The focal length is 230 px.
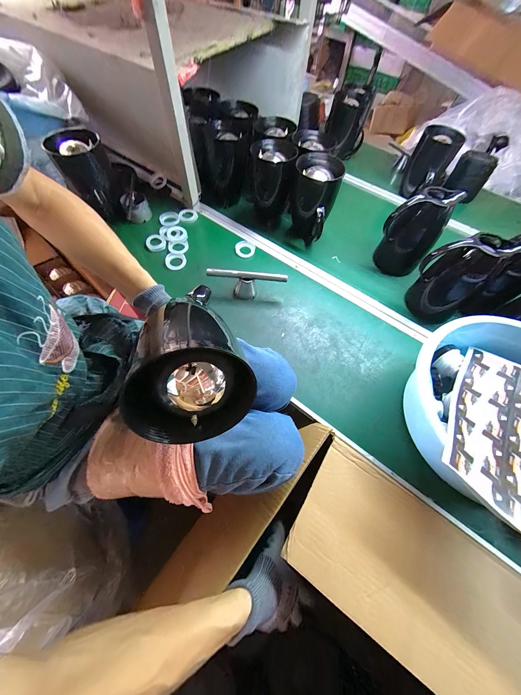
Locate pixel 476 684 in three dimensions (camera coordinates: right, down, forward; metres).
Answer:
(0.272, 0.425, 0.291)

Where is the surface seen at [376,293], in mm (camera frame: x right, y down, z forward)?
(342, -160, 677)

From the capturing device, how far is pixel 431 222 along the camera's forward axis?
59.9 cm

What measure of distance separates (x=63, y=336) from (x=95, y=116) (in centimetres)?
102.9

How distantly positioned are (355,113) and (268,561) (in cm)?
132.0

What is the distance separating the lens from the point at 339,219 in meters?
0.847

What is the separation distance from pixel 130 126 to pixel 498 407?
1268mm

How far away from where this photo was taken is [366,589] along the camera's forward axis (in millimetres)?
327

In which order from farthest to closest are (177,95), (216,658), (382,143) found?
(382,143)
(177,95)
(216,658)

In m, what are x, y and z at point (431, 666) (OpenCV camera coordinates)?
(0.218, 0.406, 0.293)

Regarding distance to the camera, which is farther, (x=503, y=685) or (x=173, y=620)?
(x=503, y=685)

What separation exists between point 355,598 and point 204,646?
0.204 m

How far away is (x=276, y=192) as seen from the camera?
69.9 centimetres

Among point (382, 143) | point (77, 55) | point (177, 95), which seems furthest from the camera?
point (382, 143)

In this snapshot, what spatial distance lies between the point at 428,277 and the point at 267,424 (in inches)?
22.29

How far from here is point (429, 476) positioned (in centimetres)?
44.1

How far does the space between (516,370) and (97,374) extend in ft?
2.570

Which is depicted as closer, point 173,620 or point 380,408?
point 173,620

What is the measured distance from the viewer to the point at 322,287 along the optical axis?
654mm

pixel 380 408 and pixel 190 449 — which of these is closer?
pixel 190 449

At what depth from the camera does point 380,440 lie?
0.469 metres

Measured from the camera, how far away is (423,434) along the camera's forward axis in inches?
17.47

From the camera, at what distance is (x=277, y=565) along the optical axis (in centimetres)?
36.6
